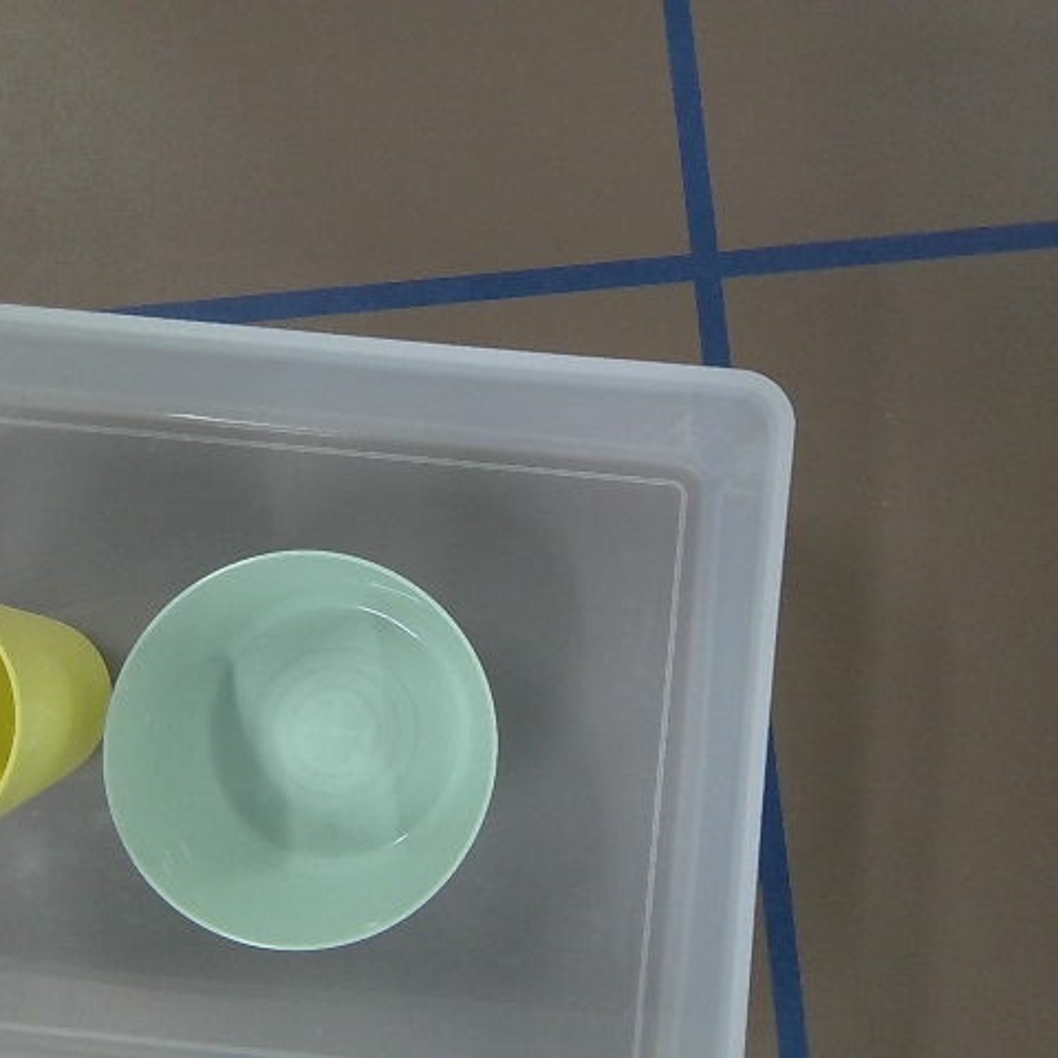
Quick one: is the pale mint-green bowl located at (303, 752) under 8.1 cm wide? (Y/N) N
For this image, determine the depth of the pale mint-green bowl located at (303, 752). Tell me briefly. Approximately 35.8 cm.
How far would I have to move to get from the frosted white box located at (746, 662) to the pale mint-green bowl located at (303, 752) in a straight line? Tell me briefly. Around 16.9 cm.
